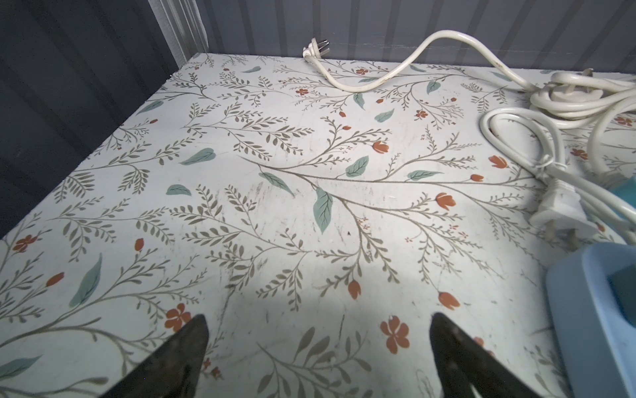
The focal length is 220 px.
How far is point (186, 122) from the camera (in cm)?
24.8
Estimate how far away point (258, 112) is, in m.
0.257
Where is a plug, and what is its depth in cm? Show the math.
Location: (316, 48)
Edge pixels: (303, 47), (329, 49)
Size in pixels = sqrt((329 - 303)**2 + (49 - 47)**2) = 26 px
True size ~ 4.3 cm
Distance = focal length * true size / size in pixels = 220 * 4.3 / 26 = 36.4 cm
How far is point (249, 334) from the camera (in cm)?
12.8
